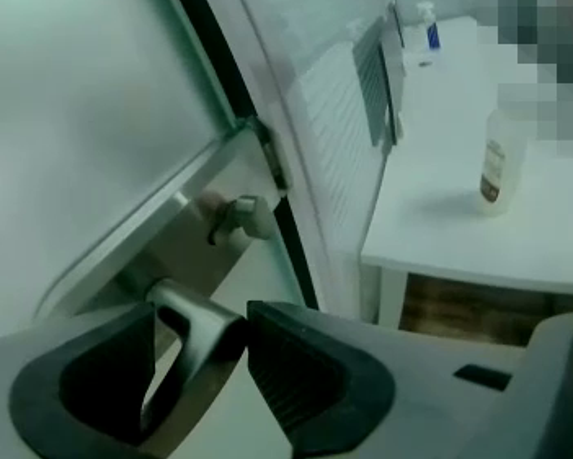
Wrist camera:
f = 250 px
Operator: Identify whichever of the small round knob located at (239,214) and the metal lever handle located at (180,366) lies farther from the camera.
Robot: the small round knob
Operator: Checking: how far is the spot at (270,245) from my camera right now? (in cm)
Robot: 22.3 cm
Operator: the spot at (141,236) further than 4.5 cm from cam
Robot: yep
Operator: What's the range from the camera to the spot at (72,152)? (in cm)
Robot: 7.7 cm
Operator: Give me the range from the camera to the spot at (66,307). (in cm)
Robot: 9.0 cm
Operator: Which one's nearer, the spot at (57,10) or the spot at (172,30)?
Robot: the spot at (57,10)
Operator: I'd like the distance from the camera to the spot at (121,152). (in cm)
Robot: 9.8 cm
